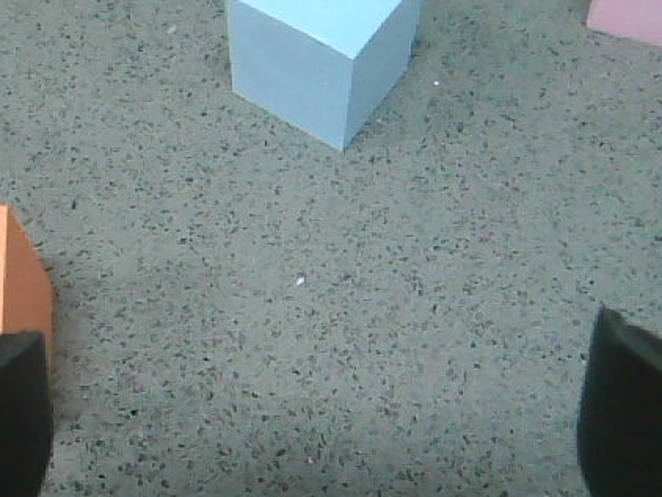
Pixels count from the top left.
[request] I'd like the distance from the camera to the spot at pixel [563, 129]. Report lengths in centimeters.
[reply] About 34.8 cm.
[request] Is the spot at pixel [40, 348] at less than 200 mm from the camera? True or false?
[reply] True
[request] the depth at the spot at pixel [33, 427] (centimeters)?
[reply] Its depth is about 9.7 cm.
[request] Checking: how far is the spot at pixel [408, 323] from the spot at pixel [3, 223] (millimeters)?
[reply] That's roughly 149 mm.
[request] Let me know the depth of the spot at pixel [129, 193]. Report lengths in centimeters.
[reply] 31.8 cm, roughly.
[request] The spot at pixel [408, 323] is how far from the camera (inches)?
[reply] Roughly 11.7 in.
